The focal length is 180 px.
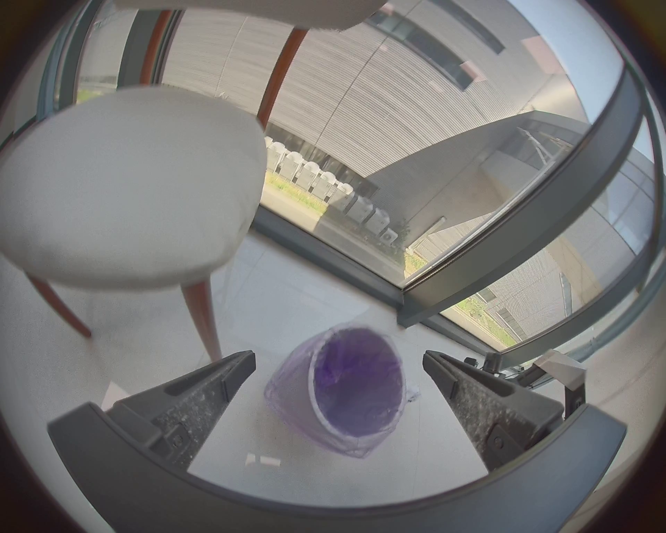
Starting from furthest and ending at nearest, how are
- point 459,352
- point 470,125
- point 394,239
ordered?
point 459,352
point 394,239
point 470,125

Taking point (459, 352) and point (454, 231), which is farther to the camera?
point (459, 352)

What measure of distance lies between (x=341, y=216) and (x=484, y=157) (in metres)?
0.529

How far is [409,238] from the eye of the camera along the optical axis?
0.670 metres

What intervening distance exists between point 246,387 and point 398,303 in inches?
26.97

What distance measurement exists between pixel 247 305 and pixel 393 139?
0.650 meters

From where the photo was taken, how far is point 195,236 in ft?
0.282

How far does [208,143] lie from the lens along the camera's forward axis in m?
0.122

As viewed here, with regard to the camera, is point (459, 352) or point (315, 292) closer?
point (315, 292)

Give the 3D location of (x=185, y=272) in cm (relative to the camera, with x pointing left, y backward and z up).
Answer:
(8.0, -8.2, -0.3)

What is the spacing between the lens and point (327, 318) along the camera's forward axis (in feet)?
2.036

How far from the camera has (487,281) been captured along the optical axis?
1.649 ft

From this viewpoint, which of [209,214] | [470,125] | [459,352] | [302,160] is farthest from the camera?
[459,352]

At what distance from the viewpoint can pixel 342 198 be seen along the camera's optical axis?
2.037 feet

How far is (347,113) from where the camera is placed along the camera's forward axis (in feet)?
1.384

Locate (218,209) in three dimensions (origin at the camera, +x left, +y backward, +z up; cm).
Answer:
(7.3, -10.0, 3.6)

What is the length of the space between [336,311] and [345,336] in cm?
29.5

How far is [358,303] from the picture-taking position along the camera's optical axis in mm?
732

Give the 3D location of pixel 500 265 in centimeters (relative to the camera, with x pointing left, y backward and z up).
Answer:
(-53.5, -45.0, 0.6)

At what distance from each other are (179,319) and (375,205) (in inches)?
27.32

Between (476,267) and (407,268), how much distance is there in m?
0.292

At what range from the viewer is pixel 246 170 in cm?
13.5

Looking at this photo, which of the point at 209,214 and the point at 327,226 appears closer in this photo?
the point at 209,214
